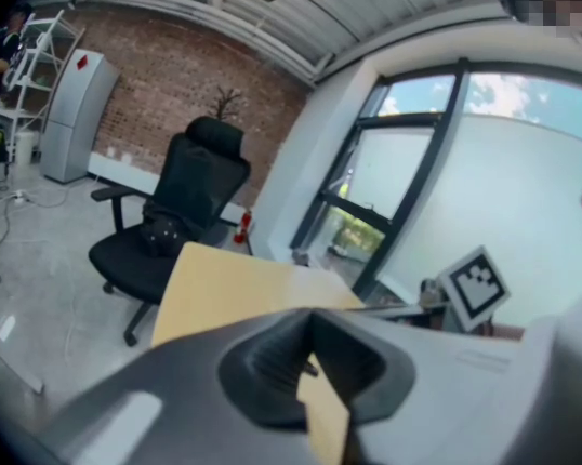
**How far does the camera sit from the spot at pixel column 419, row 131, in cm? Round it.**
88 cm.

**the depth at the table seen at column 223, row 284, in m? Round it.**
0.39 m.

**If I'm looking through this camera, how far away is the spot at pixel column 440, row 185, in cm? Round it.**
72 cm.

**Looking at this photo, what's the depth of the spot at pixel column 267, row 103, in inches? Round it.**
80 in.

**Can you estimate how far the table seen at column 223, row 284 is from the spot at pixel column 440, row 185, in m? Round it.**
1.18 m.

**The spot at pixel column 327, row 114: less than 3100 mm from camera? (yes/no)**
Yes.

